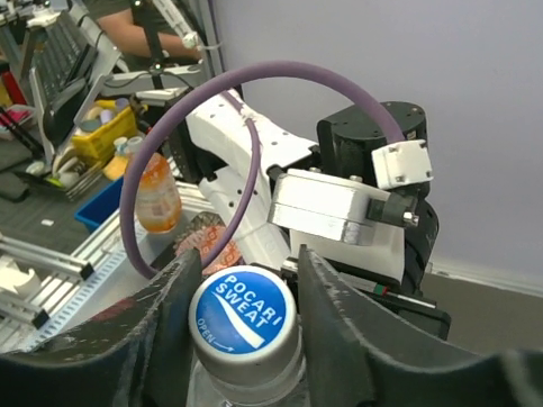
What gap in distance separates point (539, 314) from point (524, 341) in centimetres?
5.8

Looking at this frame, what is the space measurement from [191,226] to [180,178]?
26.5 cm

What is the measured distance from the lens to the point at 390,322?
8.9 cm

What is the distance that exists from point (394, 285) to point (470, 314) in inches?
21.50

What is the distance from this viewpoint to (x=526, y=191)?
67.2cm

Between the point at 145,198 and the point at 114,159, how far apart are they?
6.439 ft

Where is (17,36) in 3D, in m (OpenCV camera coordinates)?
(-1.787, -1.175, 3.012)

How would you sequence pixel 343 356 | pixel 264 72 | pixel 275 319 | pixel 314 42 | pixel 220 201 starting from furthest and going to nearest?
pixel 314 42, pixel 220 201, pixel 264 72, pixel 275 319, pixel 343 356

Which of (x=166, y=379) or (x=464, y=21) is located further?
(x=464, y=21)

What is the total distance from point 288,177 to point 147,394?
0.419 feet

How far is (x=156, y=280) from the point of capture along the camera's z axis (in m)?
0.111

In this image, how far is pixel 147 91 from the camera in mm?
802

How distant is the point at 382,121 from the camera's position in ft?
0.619

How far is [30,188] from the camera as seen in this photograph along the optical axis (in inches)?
102.83

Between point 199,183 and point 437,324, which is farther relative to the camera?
point 199,183

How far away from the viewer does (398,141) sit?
188 mm

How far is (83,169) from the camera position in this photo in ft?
8.441

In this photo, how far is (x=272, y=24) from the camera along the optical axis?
0.678m

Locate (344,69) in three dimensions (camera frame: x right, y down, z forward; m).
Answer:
(0.112, -0.206, 0.674)

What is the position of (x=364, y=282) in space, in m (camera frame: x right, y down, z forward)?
(0.045, 0.038, 0.212)

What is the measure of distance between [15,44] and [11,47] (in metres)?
0.036

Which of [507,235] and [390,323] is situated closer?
[390,323]

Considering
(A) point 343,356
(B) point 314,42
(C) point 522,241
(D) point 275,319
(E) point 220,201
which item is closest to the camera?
(A) point 343,356
